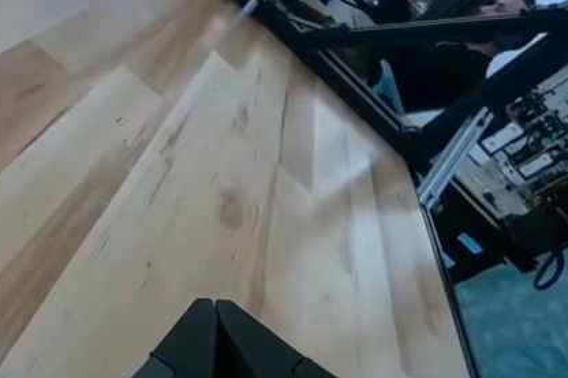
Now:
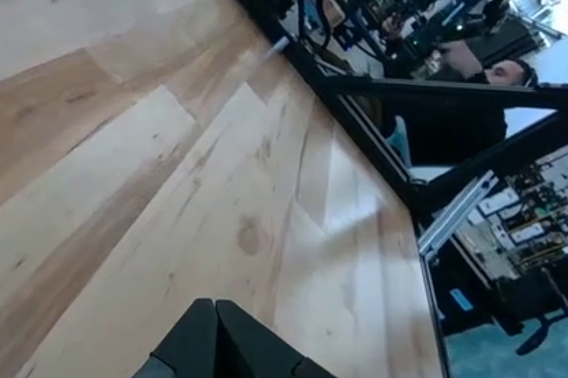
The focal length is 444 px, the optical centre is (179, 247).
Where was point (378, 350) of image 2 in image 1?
[383, 308]
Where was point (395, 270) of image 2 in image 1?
[395, 224]
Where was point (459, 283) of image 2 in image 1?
[466, 227]
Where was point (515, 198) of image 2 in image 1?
[519, 131]
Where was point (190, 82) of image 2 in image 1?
[153, 59]
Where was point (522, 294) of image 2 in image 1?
[532, 229]
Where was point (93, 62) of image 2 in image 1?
[41, 52]
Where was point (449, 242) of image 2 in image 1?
[451, 186]
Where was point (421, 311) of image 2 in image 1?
[426, 263]
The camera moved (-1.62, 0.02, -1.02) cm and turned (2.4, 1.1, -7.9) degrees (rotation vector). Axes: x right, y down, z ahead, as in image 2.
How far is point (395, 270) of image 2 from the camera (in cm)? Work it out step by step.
In image 1: (395, 224)
Lens distortion: small
With the camera's turn undone = (395, 224) rotated by (-2.4, -1.1, 7.9) degrees = (384, 272)
Disparity in x = 384 - 395 = -11 px
Pixels from centre = 384 - 179 = 205 px
Depth = (focal length * move right - pixels from centre * move ahead) / disparity = (444 * (-1.62) - 205 * (-1.02)) / (-11) = (-719.28 - (-209.1)) / (-11) = -510.18 / (-11) = 46.4 cm
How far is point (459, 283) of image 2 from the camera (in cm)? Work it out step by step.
In image 1: (466, 227)
Lens distortion: small
With the camera's turn undone = (466, 227) rotated by (-2.4, -1.1, 7.9) degrees = (453, 284)
Disparity in x = 453 - 459 = -6 px, too small to triangulate
Estimated depth ≈ 67.6 cm
